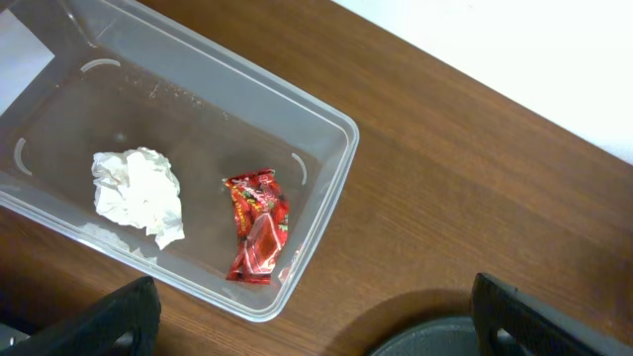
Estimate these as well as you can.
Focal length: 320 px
Is the white tissue wad left or right of the gripper, and by how much?
A) 16.8 centimeters to the right
B) 16.8 centimeters to the left

B)

How far ahead of the fingertips, along the gripper's axis, is the white tissue wad?
A) 18.7 centimeters
B) 4.5 centimeters
C) 9.2 centimeters

A)

